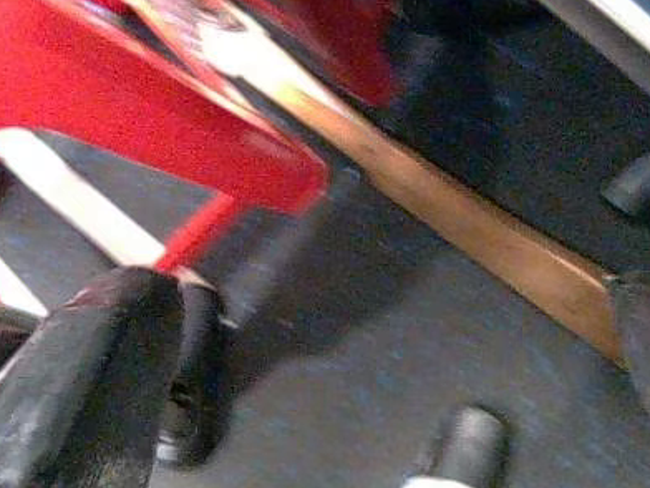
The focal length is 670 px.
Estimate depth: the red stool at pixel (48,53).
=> 35.0 cm
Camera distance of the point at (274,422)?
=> 67.8 cm
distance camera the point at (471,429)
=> 59.9 cm
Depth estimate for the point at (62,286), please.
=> 77.3 cm
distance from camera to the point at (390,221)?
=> 67.3 cm
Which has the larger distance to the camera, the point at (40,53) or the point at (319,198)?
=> the point at (319,198)
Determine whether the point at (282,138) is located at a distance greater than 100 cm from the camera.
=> no
